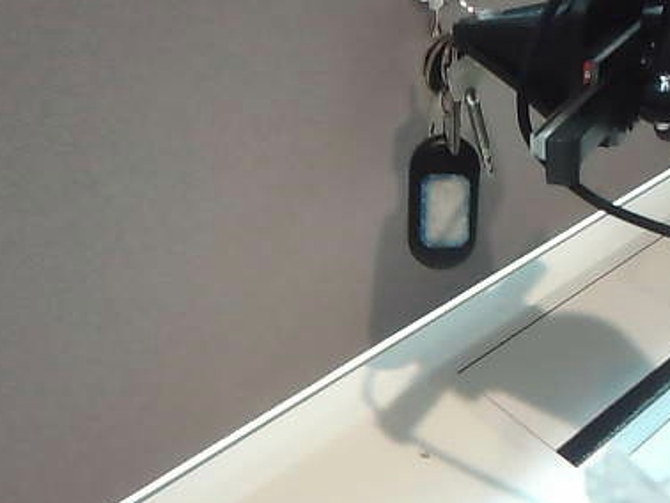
Query: Is pixel <135, 360> farther from the camera than the black fob at <444, 204>, or is it the other way around?
Result: the black fob at <444, 204>
Query: Between pixel <371, 162> and pixel <486, 294>, which is nearer the lens?
Result: pixel <371, 162>
Query: Need the farther of pixel <644, 23> and pixel <231, 399> from the camera.
Result: pixel <231, 399>
Query: So how far away from us is pixel <541, 425> in this picture? Round it.
Result: 18 inches
Query: How far away from the viewer does pixel <186, 286> sit? Round it.
Result: 15 inches
Query: In the actual world, pixel <486, 294> is how far from the black fob at <444, 204>? Round it.
Result: 6 inches
